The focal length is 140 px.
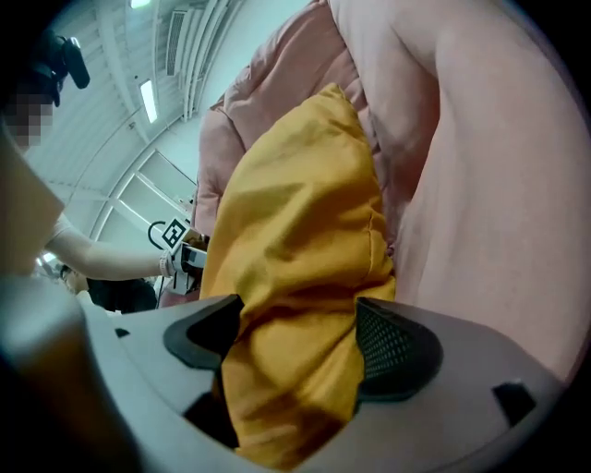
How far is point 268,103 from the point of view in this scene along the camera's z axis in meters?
0.223

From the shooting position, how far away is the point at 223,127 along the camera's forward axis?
32.7 cm

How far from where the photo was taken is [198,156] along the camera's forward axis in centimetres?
308.5

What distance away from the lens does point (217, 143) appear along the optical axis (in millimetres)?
339

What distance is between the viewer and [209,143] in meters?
0.340

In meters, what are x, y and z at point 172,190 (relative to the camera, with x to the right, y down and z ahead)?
(-3.351, -1.093, 2.973)

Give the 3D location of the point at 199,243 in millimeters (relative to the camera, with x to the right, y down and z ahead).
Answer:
(-214, 28, 275)

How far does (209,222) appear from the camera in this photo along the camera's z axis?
0.342 metres

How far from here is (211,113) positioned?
32.7 cm

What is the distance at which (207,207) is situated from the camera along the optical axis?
1.155ft

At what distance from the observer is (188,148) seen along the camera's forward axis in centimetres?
288.6
